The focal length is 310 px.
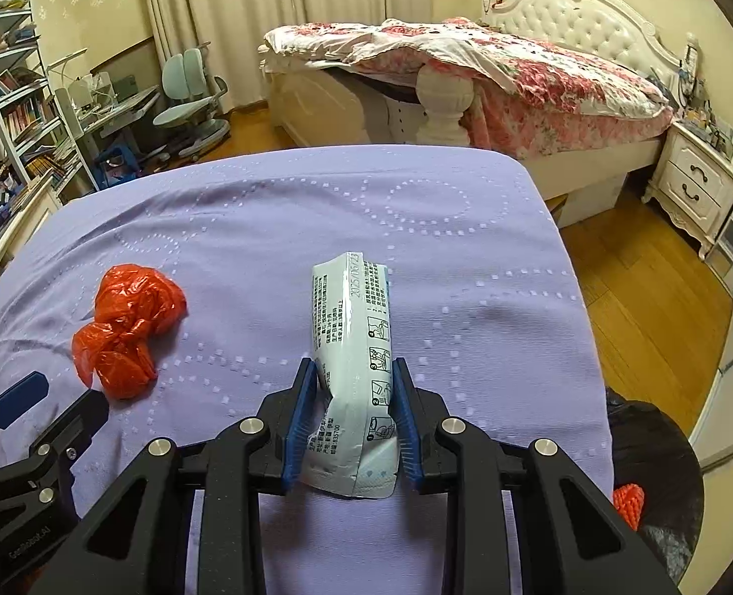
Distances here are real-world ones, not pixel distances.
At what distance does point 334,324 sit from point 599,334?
3.229 ft

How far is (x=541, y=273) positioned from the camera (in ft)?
0.494

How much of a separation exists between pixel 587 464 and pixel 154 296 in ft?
0.708

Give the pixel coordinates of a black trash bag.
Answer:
(654, 470)

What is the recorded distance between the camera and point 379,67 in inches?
17.60

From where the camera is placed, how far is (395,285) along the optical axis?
156mm

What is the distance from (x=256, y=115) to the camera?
6.909 ft

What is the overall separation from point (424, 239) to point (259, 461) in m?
0.145

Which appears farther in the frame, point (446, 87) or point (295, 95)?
point (295, 95)

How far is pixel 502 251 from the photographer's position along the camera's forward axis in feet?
0.534

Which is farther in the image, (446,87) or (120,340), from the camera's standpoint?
(446,87)

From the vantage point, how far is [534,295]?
0.143 m

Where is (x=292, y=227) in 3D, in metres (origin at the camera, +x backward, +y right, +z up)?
(-0.196, -0.049, 0.046)

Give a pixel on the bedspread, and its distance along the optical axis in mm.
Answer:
(479, 280), 152 mm

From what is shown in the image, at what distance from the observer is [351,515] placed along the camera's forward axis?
0.092 meters

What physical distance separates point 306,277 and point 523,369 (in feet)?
0.391

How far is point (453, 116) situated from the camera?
1.373 feet

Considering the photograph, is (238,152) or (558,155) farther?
(238,152)

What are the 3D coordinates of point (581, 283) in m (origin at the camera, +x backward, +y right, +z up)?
(-0.875, 0.741, 0.045)
